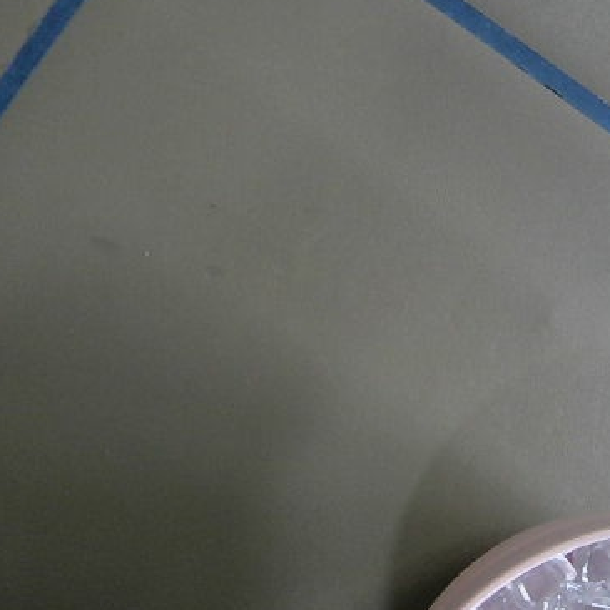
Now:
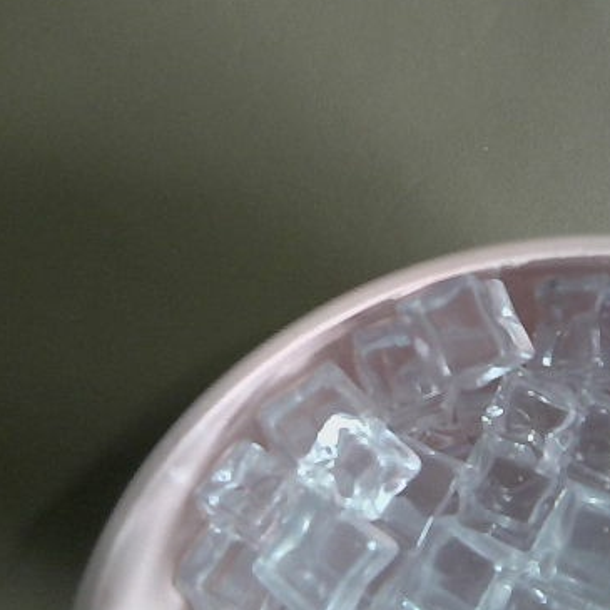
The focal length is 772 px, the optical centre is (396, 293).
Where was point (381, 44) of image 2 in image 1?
[429, 375]
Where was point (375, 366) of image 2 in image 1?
hidden
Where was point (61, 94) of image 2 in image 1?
[230, 450]
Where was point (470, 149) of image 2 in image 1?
[498, 428]
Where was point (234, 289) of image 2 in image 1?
[362, 552]
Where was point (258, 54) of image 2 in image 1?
[352, 398]
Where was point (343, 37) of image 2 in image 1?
[404, 377]
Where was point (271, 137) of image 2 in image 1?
[369, 448]
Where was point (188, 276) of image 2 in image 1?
[330, 550]
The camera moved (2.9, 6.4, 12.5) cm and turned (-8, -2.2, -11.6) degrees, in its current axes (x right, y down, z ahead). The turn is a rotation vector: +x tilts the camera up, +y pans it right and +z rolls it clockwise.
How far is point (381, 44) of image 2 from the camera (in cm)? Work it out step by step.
Match in image 1: (429, 375)
Lens distortion: small
Corrected for the turn = (429, 375) rotated by (8, 2.2, 11.6) degrees = (452, 276)
Parallax in y = 276 - 44 = 232 px
Pixels from centre = 276 - 293 = -17 px
Depth = (focal length * move down - pixels from centre * move ahead) / parallax = (772 * 6.4 - (-17) * 12.5) / 232 = (4940.8 - (-212.5)) / 232 = 5153.3 / 232 = 22.2 cm
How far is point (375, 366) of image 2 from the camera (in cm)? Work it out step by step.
Match in image 1: hidden, so can't triangulate
Depth: about 19.2 cm
